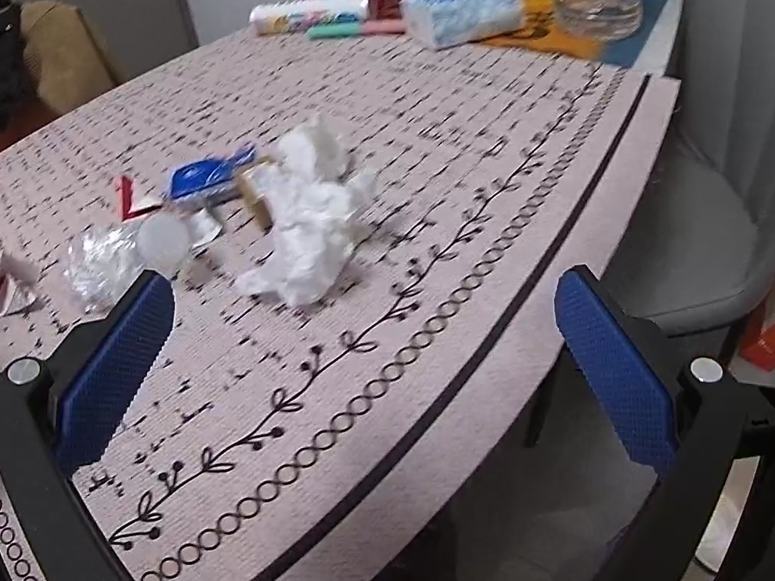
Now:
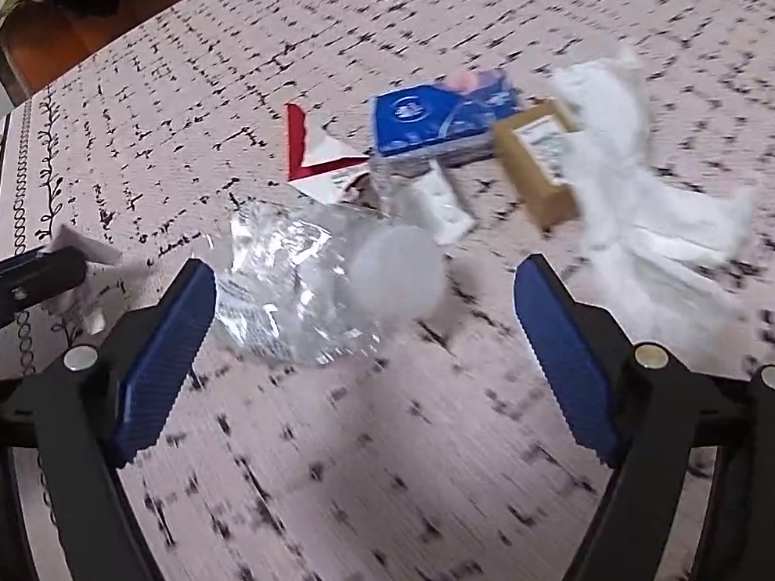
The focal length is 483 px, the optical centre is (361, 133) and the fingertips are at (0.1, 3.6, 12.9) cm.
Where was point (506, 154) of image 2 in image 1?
[244, 191]
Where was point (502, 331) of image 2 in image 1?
[230, 282]
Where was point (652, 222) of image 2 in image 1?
[304, 205]
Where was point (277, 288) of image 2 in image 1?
[107, 267]
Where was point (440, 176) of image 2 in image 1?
[207, 209]
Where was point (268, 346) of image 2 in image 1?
[100, 294]
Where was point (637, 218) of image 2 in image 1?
[297, 204]
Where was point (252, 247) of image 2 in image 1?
[92, 242]
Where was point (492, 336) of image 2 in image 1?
[225, 285]
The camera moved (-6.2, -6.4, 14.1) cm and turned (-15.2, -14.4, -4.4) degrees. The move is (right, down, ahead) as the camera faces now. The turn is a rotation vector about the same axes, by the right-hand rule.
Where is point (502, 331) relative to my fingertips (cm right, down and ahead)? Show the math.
In image 1: (230, 282)
Lens distortion: large, but it has little effect on this depth
Corrected for the turn = (230, 282) rotated by (15.2, 14.4, 4.4) degrees = (352, 141)
Disparity in y = 141 - 331 = -190 px
Pixels from centre = 141 - 133 = 8 px
Depth = (focal length * move down - pixels from centre * move ahead) / disparity = (483 * (-6.4) - 8 * 14.1) / (-190) = (-3091.2 - 112.8) / (-190) = -3204 / (-190) = 16.9 cm
Right of the camera: about 5.4 cm
Down from the camera: about 7.6 cm
From the fingertips = (right, down, depth) - fingertips = (5.4, 7.6, 16.9) - (0.1, 3.6, 12.9) = (5.3, 4.0, 4.0) cm
If I closed now, would that point be between the fingertips? no
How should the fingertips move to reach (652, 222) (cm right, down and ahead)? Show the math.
In image 1: (304, 205)
Lens distortion: too large to triangulate
Depth by eye: about 13.8 cm
Right of the camera: about 9.7 cm
Down from the camera: about 3.0 cm
From the fingertips = (right, down, depth) - fingertips = (9.7, 3.0, 13.8) - (0.1, 3.6, 12.9) = (9.6, -0.6, 0.9) cm
If I closed now, would that point be between the fingertips? no
